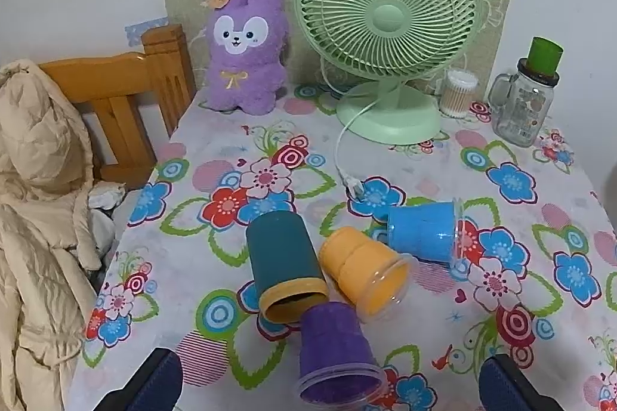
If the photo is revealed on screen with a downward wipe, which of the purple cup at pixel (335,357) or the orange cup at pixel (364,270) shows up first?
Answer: the orange cup
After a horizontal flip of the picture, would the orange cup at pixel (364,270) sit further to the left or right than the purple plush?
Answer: left
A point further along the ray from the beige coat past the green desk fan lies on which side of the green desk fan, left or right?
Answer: right
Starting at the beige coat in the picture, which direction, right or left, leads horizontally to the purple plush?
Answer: right
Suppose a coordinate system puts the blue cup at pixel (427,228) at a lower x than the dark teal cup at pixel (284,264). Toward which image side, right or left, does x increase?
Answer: left
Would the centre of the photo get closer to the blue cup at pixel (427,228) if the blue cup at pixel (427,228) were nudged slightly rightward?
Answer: no
